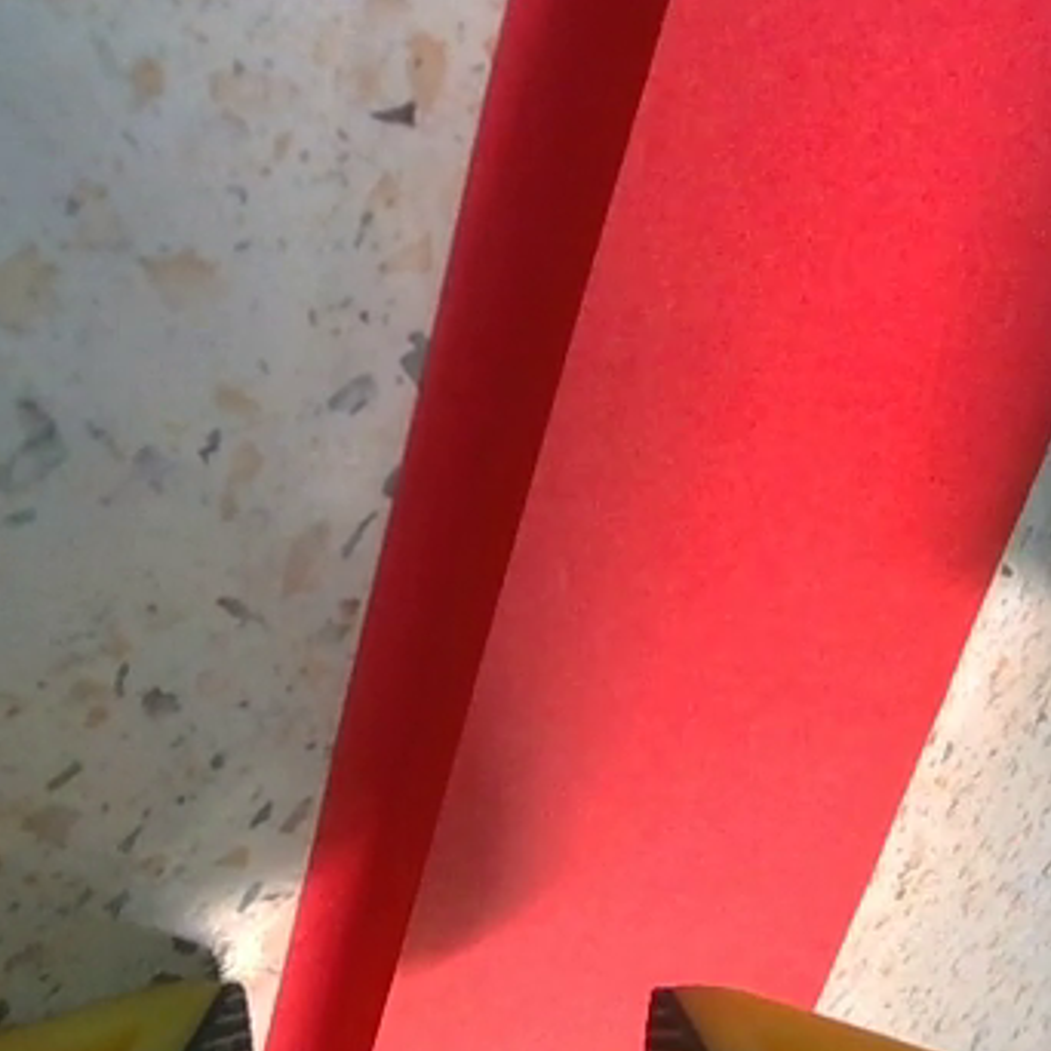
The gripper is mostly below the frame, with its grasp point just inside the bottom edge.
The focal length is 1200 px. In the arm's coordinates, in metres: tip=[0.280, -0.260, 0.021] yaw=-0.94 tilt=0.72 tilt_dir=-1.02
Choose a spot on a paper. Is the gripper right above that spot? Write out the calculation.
Paper: pixel (800, 416)
Going straight down, the gripper lands at: (366, 961)
Gap right in the image ≈ 0.050 m
Gap up in the image ≈ 0.036 m
Image right, in the arm's axes = (cos(yaw), sin(yaw)) = (cos(-0.94), sin(-0.94)) = (0.590, -0.808)
Image up, in the arm's axes = (-sin(yaw), cos(yaw)) = (0.808, 0.590)
Move = gap right · image right + gap up · image up = 0.050 · (0.590, -0.808) + 0.036 · (0.808, 0.590) = (0.059, -0.019) m
Target = tip + move = (0.280, -0.260) + (0.059, -0.019) = (0.339, -0.279) m
Length of the move = √(0.059² + (-0.019)²) = 0.062 m
Lined up (within 0.02 m)? 0.062 ≥ 0.02, so no
